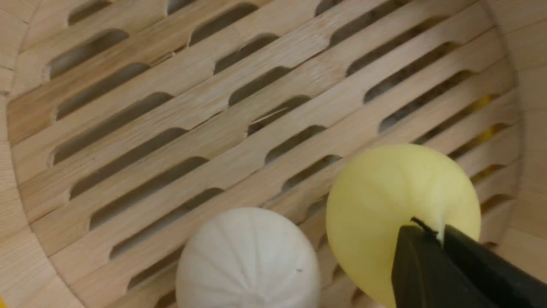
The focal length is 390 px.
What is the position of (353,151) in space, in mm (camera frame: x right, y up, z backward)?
(33, 3, -164)

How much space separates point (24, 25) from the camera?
0.14 m

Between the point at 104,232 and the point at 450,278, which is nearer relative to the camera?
the point at 450,278

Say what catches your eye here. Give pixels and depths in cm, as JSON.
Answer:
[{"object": "off-white ribbed bun", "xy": [248, 256], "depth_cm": 12.4}, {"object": "wide round bamboo steamer basket", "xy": [213, 128], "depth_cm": 15.8}, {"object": "pale yellow ribbed bun", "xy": [384, 205], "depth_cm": 12.3}]

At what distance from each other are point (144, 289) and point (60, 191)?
5.0 centimetres

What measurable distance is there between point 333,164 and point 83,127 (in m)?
0.10

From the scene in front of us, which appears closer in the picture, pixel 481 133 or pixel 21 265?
pixel 21 265

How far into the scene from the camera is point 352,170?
139 mm

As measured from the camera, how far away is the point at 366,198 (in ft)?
0.42

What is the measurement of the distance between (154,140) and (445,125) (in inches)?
4.91

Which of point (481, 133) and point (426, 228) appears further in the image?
point (481, 133)

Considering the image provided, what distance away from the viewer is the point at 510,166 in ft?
0.56

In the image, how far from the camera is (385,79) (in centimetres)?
16.8

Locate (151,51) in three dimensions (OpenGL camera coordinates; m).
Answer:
(-0.050, 0.043, -0.156)

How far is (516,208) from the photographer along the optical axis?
16.8 centimetres

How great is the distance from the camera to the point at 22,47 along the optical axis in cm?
14.0

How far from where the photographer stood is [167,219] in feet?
0.51
